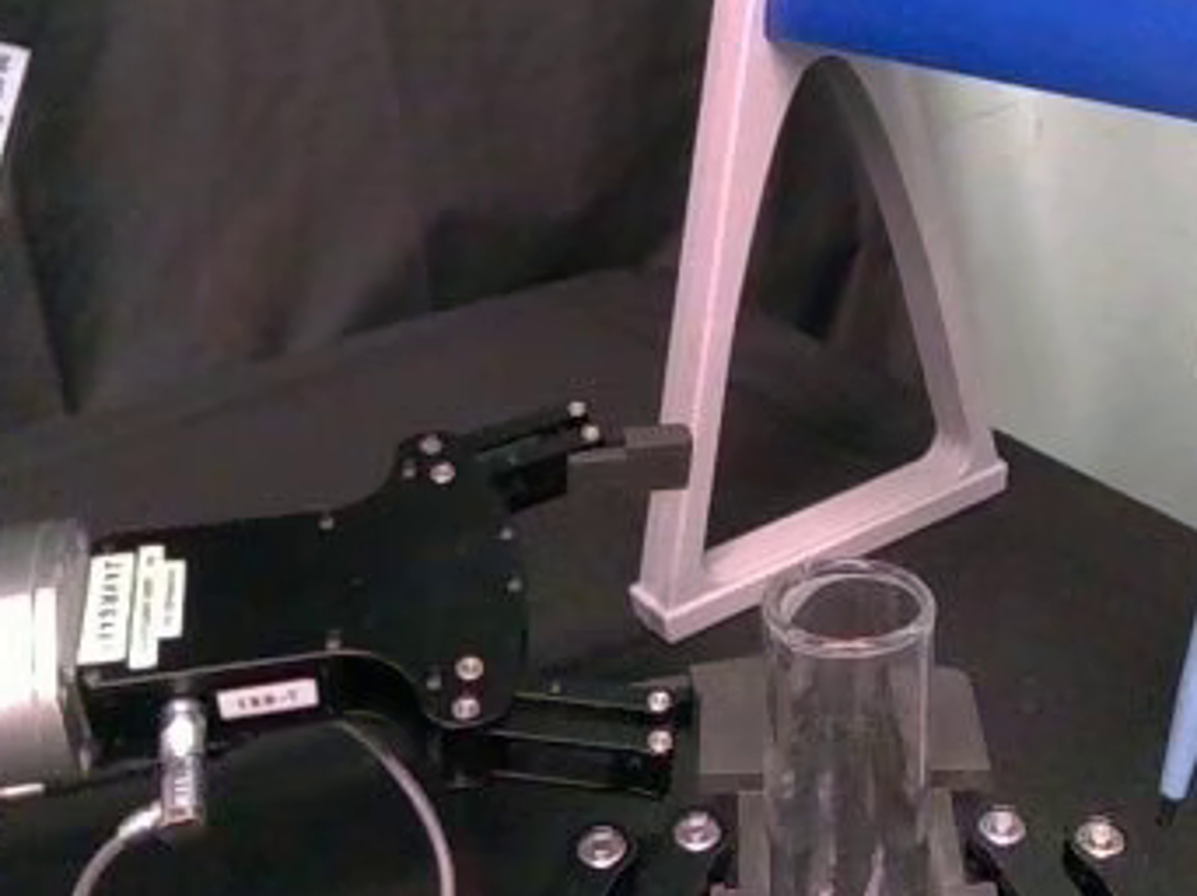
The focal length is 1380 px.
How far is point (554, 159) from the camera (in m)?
0.802
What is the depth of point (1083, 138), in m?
0.949
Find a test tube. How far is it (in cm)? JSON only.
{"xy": [848, 617], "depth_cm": 14.5}
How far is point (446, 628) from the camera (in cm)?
31.2
